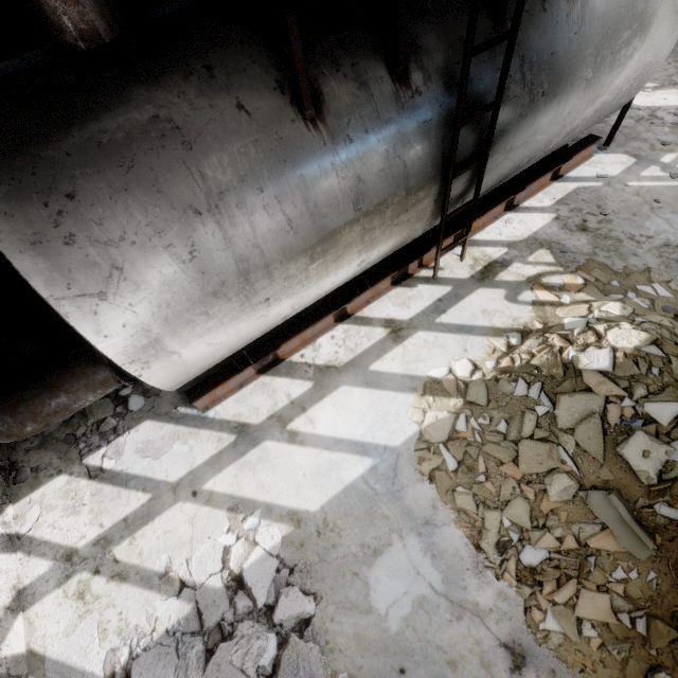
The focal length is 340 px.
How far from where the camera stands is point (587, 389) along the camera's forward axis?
3.83 m

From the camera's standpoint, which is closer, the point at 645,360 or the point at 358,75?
the point at 358,75

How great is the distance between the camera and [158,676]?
3459 mm

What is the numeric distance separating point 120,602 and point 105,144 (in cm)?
473

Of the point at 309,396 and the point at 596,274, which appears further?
the point at 596,274

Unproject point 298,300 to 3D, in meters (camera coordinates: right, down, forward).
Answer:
(-0.50, -0.47, 4.16)

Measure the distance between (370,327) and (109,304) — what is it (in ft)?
11.6

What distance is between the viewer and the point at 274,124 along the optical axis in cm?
298

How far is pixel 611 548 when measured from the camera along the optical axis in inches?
134

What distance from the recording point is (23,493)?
473 centimetres

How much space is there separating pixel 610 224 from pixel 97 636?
934cm

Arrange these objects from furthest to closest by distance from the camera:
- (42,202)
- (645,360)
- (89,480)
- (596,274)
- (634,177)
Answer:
(634,177) > (596,274) > (89,480) > (645,360) > (42,202)

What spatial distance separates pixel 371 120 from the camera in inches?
130

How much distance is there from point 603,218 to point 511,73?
11.8ft

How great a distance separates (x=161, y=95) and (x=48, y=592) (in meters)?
5.52

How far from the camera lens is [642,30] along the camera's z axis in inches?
180

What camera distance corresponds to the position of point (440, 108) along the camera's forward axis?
358 cm

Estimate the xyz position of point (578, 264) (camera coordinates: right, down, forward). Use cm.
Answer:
(393, -122, 555)

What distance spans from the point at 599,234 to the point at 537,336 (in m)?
2.63

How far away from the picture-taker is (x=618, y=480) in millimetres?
3512

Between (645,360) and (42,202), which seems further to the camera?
(645,360)

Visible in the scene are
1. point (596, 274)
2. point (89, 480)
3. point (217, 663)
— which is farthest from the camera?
point (596, 274)

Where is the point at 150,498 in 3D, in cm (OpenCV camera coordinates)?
(-247, 209, 445)
